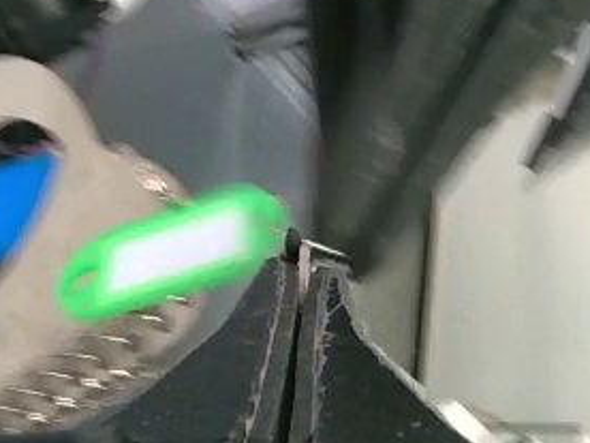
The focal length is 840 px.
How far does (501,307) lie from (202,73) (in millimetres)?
2025

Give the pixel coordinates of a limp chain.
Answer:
[60, 386]

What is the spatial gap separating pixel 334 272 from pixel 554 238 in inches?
105.75

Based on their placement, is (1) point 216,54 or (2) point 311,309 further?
(1) point 216,54

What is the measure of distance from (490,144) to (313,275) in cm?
306.2

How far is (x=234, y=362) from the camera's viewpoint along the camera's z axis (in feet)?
0.32

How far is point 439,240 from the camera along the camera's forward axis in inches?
117.71

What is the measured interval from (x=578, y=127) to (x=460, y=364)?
2.05m

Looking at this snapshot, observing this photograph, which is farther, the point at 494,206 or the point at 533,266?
the point at 494,206

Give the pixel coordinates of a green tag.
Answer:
(176,257)

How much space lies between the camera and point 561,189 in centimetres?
277.7

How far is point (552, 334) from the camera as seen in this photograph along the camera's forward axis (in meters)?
2.52

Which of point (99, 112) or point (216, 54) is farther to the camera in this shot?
point (216, 54)

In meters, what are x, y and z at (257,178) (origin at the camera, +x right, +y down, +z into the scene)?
(-0.039, -0.046, 0.898)

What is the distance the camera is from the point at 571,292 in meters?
2.56

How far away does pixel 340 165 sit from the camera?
6.18 inches

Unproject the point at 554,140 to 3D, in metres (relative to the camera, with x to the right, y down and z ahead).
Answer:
(0.217, -0.068, 0.691)

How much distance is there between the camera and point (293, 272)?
0.14 meters

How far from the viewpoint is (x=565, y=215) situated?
2.72 metres
